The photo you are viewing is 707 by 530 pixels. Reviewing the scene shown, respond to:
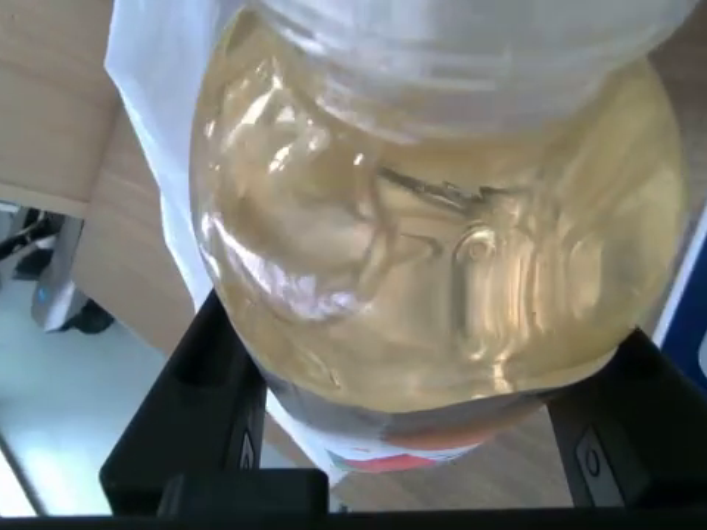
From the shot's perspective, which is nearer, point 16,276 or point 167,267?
point 167,267

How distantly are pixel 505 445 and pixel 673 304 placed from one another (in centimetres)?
12.0

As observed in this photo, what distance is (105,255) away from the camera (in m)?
0.499

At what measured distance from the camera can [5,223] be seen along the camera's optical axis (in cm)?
196.5

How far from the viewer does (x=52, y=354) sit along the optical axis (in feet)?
6.005

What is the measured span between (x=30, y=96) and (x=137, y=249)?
201 millimetres

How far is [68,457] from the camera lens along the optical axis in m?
1.652

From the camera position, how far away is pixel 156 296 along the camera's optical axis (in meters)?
0.438

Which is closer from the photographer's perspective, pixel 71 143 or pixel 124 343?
pixel 71 143

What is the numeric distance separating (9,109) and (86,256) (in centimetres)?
16.4

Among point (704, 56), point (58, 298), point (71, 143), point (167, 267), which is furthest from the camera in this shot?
point (58, 298)

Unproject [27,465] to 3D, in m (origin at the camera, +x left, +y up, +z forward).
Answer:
(1.228, -0.758, 1.800)

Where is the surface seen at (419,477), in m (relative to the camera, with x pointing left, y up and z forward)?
(-0.037, -0.121, 0.274)

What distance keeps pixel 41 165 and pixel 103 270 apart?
0.475 feet

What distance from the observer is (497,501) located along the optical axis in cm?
24.9

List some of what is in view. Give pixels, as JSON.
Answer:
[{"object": "pale liquid-filled bottle", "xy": [442, 234]}]

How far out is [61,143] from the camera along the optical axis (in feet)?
1.732

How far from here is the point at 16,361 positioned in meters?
1.984
